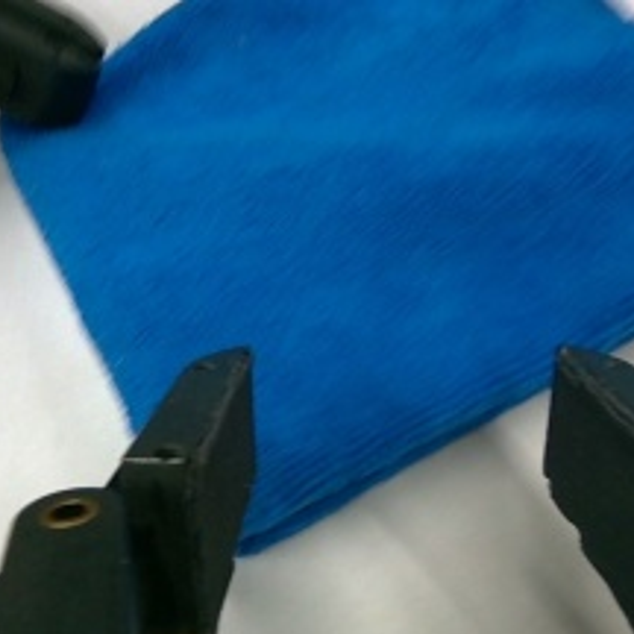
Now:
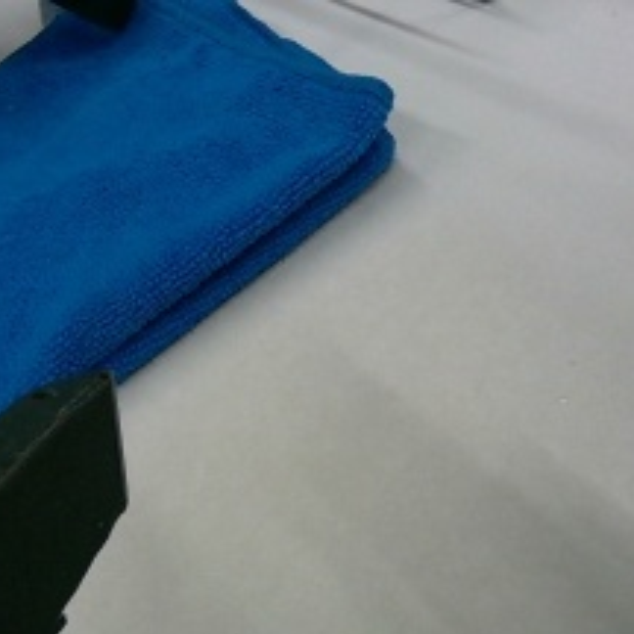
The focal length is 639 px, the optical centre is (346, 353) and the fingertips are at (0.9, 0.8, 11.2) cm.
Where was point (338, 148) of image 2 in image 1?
out of view
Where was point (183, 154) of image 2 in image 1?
[504, 150]
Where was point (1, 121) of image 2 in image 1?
[233, 56]
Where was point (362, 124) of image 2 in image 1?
out of view
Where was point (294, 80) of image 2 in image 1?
out of view
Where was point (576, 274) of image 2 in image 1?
out of view
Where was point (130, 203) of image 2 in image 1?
[422, 210]
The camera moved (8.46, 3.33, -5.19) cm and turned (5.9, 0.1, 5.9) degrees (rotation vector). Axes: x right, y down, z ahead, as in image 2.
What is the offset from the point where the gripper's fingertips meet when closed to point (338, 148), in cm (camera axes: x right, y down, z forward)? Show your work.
Match in image 1: out of view, so can't triangulate
Estimated depth: about 17.9 cm
Right of the camera = (x - centre x) * depth / focal length = (338 - 346) * 17.9 / 639 = -0.2 cm
Down from the camera = (y - centre y) * depth / focal length = (148 - 353) * 17.9 / 639 = -5.7 cm
Offset = (right, down, depth) - fingertips = (-0.2, -5.7, 17.9) - (0.9, 0.8, 11.2) = (-1.1, -6.5, 6.7) cm
If I closed now, would that point be between the fingertips? no
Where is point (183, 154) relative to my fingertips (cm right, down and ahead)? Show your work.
Match in image 1: (504, 150)
Lens distortion: small
With the camera's turn undone = (504, 150) rotated by (-5.9, -0.1, -5.9) degrees = (481, 206)
Disparity in x = 481 - 183 = 298 px
Pixels from centre = 481 - 346 = 135 px
Depth = (focal length * move right - pixels from centre * move ahead) / disparity = (639 * 8.46 - 135 * (-5.19)) / 298 = (5405.94 - (-700.65)) / 298 = 6106.59 / 298 = 20.5 cm
Right of the camera = (x - centre x) * depth / focal length = (183 - 346) * 20.5 / 639 = -5.2 cm
Down from the camera = (y - centre y) * depth / focal length = (154 - 353) * 20.5 / 639 = -6.4 cm
Offset = (right, down, depth) - fingertips = (-5.2, -6.4, 20.5) - (0.9, 0.8, 11.2) = (-6.1, -7.2, 9.3) cm
If I closed now, would that point be between the fingertips? no
